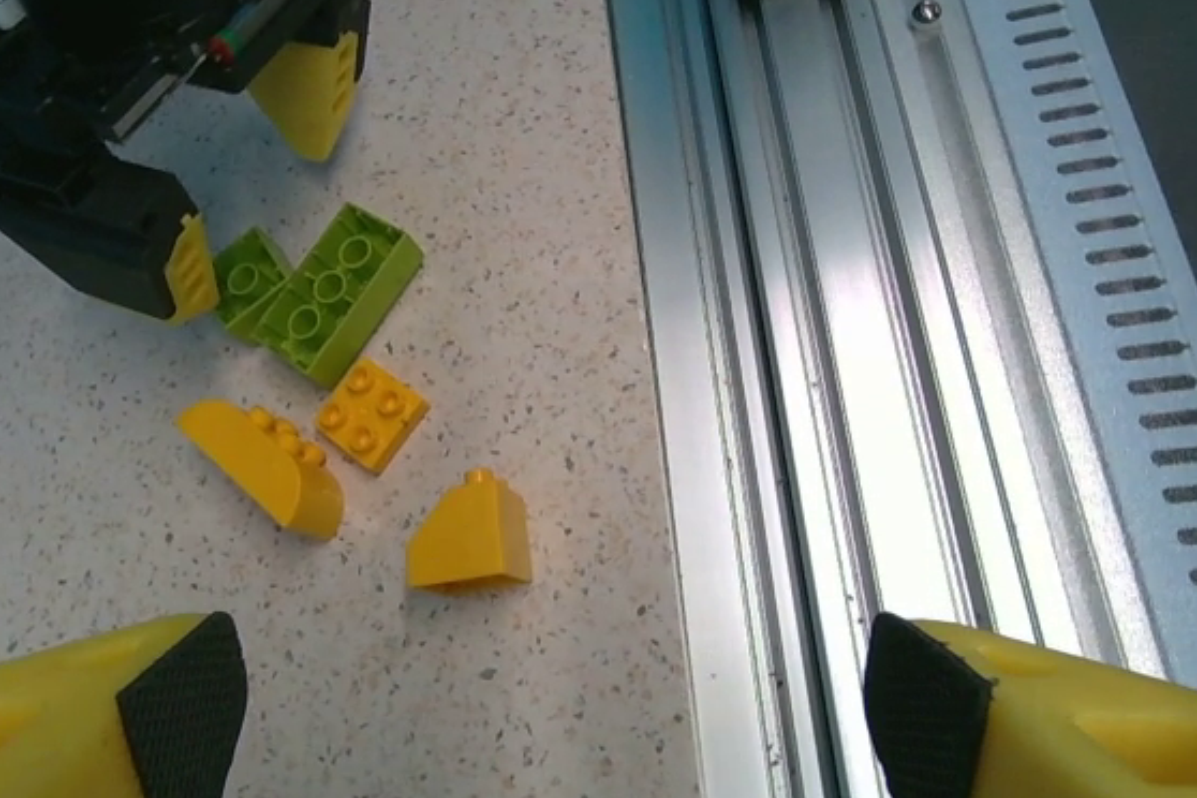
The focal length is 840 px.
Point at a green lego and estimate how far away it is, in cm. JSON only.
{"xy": [344, 286], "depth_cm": 30.9}
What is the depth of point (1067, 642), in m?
0.231
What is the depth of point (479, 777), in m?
0.259
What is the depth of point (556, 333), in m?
0.304
